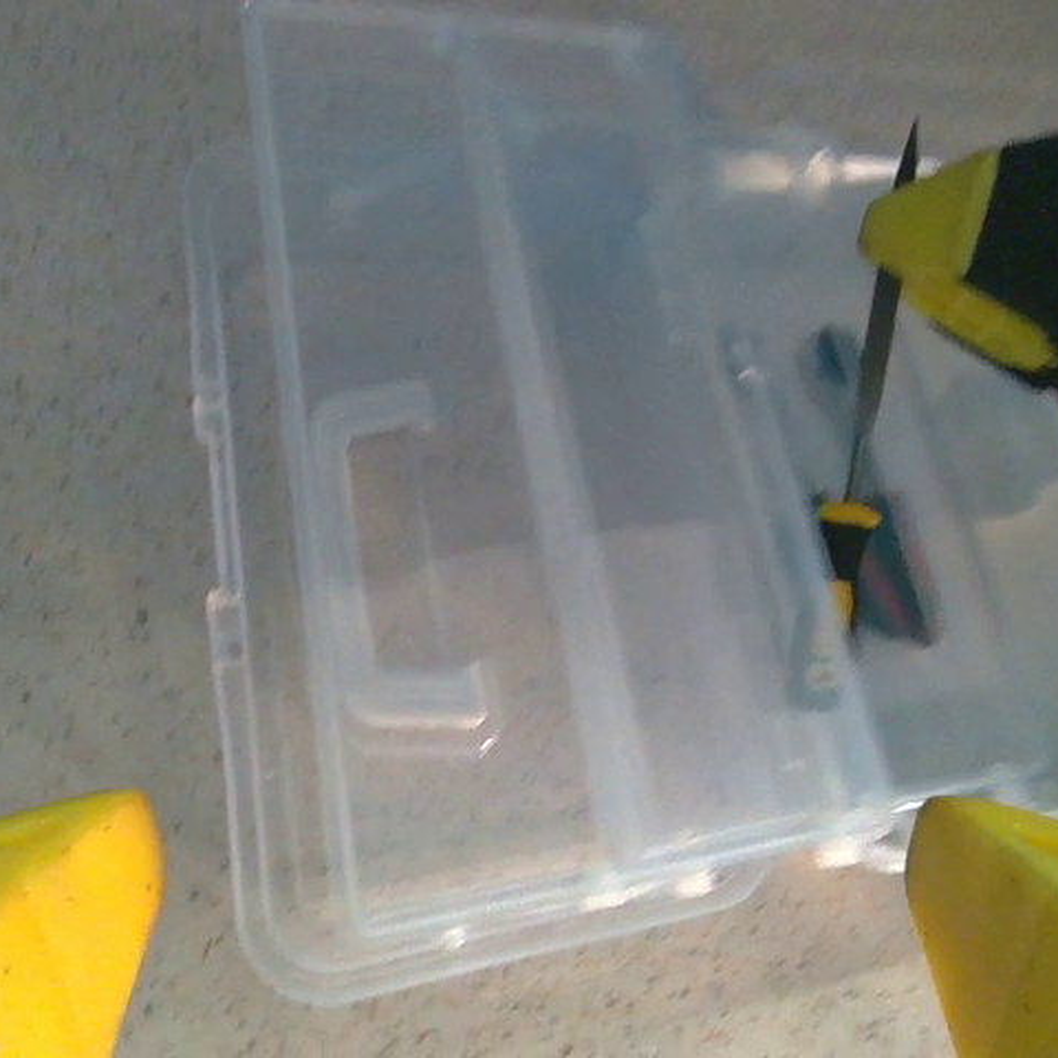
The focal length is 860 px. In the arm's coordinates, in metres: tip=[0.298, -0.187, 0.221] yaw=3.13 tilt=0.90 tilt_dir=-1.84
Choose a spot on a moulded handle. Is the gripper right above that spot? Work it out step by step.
Moulded handle: pixel (400, 563)
Where the gripper would land: (339, 865)
Gap right in the image ≈ 0.013 m
Gap up in the image ≈ 0.103 m
Image right, in the arm's axes = (cos(yaw), sin(yaw)) = (cos(3.13), sin(3.13)) = (-1.000, 0.012)
Image up, in the arm's axes = (-sin(yaw), cos(yaw)) = (-0.012, -1.000)
Move = gap right × image right + gap up × image up = 0.013 × (-1.000, 0.012) + 0.103 × (-0.012, -1.000) = (-0.014, -0.103) m
Goal = tip + move = (0.298, -0.187) + (-0.014, -0.103) = (0.284, -0.290) m
Distance to move = √((-0.014)² + (-0.103)²) = 0.104 m
Lined up (within 0.02 m)? 0.104 ≥ 0.02, so no
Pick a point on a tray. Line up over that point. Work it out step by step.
Tray: pixel (1006, 664)
Where the gripper would land: (339, 865)
Gap right in the image ≈ 0.273 m
Gap up in the image ≈ 0.082 m
Image right, in the arm's axes = (cos(yaw), sin(yaw)) = (cos(3.13), sin(3.13)) = (-1.000, 0.012)
Image up, in the arm's axes = (-sin(yaw), cos(yaw)) = (-0.012, -1.000)
Move = gap right × image right + gap up × image up = 0.273 × (-1.000, 0.012) + 0.082 × (-0.012, -1.000) = (-0.274, -0.079) m
Goal = tip + move = (0.298, -0.187) + (-0.274, -0.079) = (0.024, -0.266) m
Distance to move = √((-0.274)² + (-0.079)²) = 0.285 m
Already lined up (within 0.02 m)? 0.285 ≥ 0.02, so no
